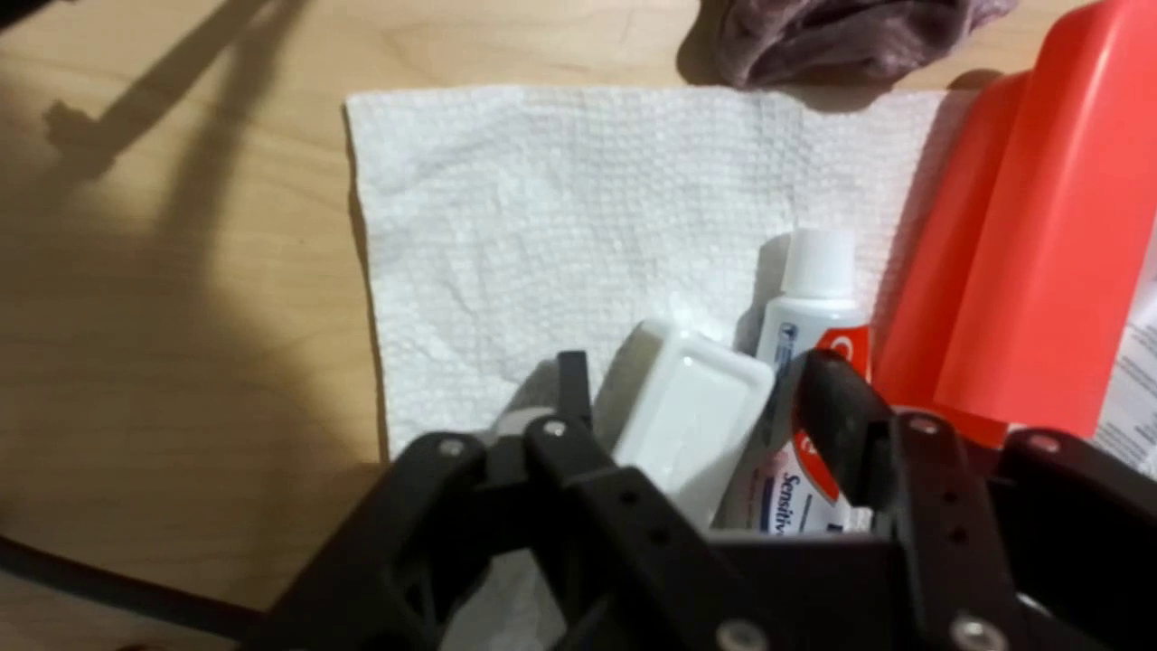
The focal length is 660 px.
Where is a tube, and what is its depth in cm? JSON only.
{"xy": [792, 502], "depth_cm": 16.8}
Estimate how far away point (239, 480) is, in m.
0.16
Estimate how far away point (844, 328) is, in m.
0.16
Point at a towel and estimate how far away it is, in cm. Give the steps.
Location: (560, 208)
Endpoints: (369, 276), (925, 208)
Size in pixels = sqrt((925 - 369)^2 + (276 - 208)^2) = 560 px
Actual size: about 14.9 cm
Depth = focal length * actual size / size in pixels = 660 * 14.9 / 560 = 17.6 cm
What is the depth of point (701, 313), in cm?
17.3
